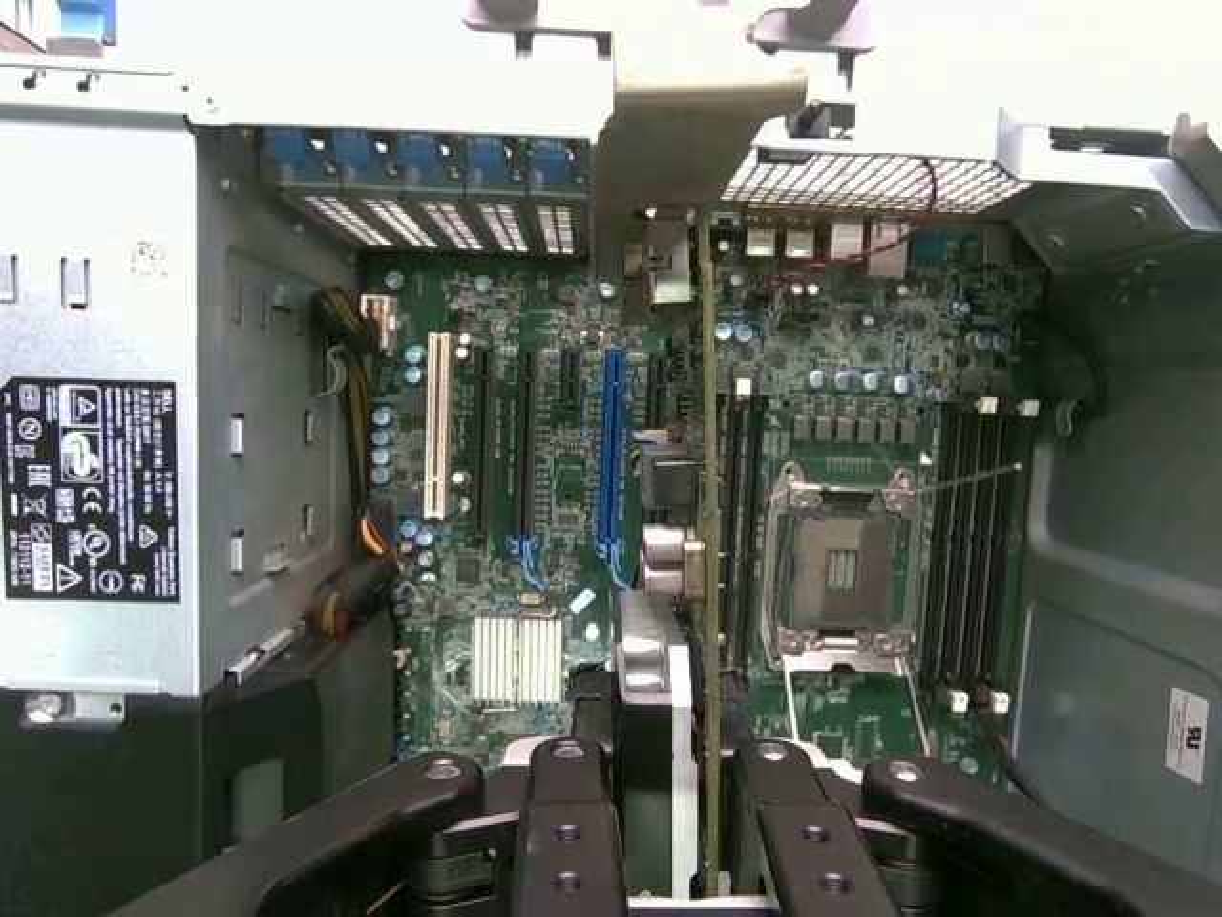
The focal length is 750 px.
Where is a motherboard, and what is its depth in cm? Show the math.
Position in the image: (537, 405)
Opposite edges: (371, 482), (1023, 502)
Size in the image = sqrt((1023 - 371)^2 + (502 - 482)^2) = 652 px
Real size: about 31.8 cm
Depth = focal length * real size / size in the image = 750 * 31.8 / 652 = 36.6 cm
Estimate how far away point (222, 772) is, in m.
0.228
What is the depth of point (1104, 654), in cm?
31.5
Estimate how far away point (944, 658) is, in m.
0.370
